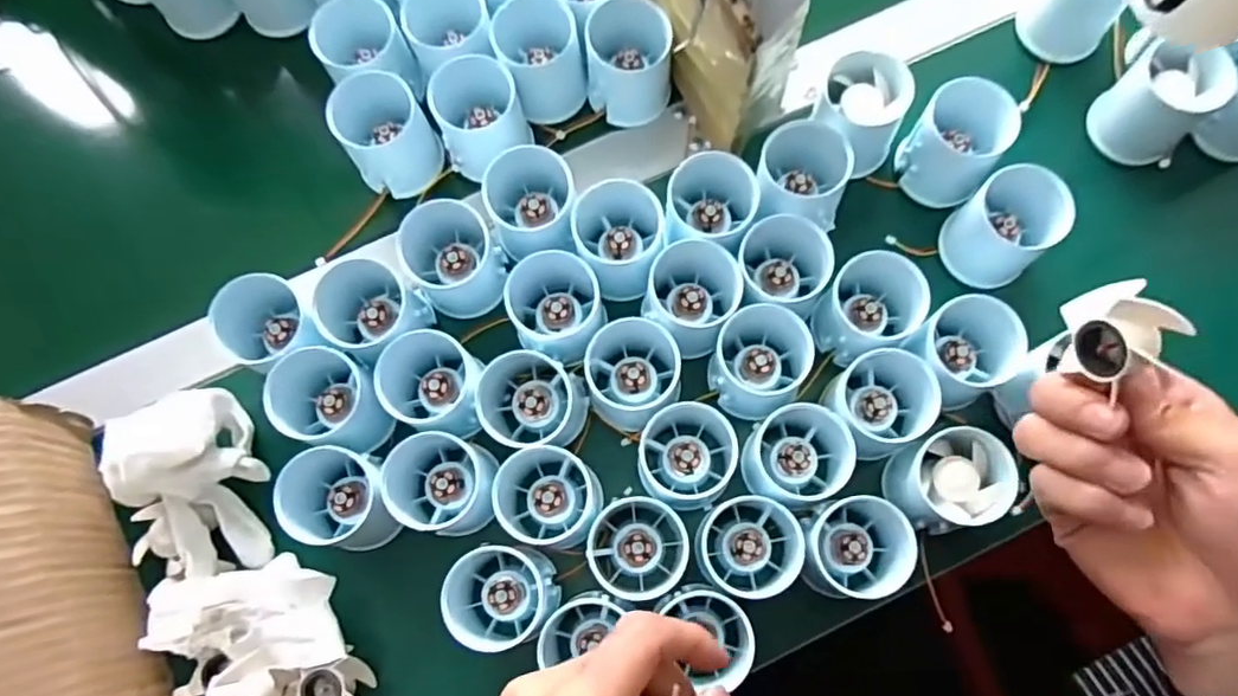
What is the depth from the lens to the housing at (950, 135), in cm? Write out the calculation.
Edge pixels: (996, 83), (915, 203)
Physical size parallel to the image plane ≈ 8.7 cm
Apparent size = √((996 - 915)² + (203 - 83)²) = 145 px
Focal length ≈ 670 px
Depth = focal length · physical size / apparent size = 670 · 8.7 / 145 = 40.2 cm
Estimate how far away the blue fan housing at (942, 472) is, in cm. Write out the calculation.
Edge pixels: (881, 479), (1020, 479)
Physical size parallel to the image plane ≈ 7.5 cm
Apparent size = 1020 - 881 = 139 px
Depth = focal length · physical size / apparent size = 670 · 7.5 / 139 = 36.2 cm
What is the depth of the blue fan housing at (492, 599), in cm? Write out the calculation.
Edge pixels: (439, 597), (561, 597)
Physical size parallel to the image plane ≈ 6.5 cm
Apparent size = 561 - 439 = 122 px
Depth = focal length · physical size / apparent size = 670 · 6.5 / 122 = 35.7 cm
